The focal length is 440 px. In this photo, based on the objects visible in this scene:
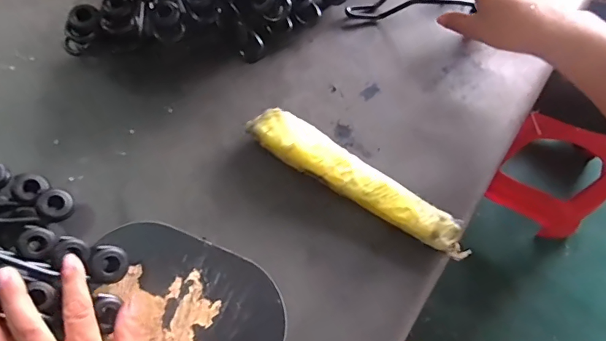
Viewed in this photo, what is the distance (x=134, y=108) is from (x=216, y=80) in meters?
0.100

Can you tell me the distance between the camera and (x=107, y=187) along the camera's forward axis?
1.558 ft

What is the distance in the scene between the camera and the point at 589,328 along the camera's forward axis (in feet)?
3.577

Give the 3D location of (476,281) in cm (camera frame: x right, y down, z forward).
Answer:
(45.9, 29.5, 116.5)

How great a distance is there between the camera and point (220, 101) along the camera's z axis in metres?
0.519

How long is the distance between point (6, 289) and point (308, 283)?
254 millimetres

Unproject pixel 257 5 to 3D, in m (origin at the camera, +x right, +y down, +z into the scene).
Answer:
(-0.050, -0.184, 0.490)

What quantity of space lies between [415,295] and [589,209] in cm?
80.4

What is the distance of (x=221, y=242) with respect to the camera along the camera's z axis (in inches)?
17.54

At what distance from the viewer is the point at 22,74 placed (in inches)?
20.98

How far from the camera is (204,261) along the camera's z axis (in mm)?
438

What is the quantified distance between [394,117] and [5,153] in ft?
1.452

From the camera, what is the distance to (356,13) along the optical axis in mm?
573

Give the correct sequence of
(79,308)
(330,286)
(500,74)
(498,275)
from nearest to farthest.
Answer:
(79,308), (330,286), (500,74), (498,275)

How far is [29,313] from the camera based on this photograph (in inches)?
13.55

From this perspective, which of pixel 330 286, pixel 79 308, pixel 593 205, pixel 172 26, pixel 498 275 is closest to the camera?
pixel 79 308

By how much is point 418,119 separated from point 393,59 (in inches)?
3.43

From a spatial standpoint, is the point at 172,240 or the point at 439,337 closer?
the point at 172,240

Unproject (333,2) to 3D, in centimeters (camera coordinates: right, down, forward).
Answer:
(4.0, -21.7, 56.8)

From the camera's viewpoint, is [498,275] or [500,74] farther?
[498,275]

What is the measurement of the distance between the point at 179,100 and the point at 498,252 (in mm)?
1068

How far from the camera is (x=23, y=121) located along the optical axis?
19.97 inches
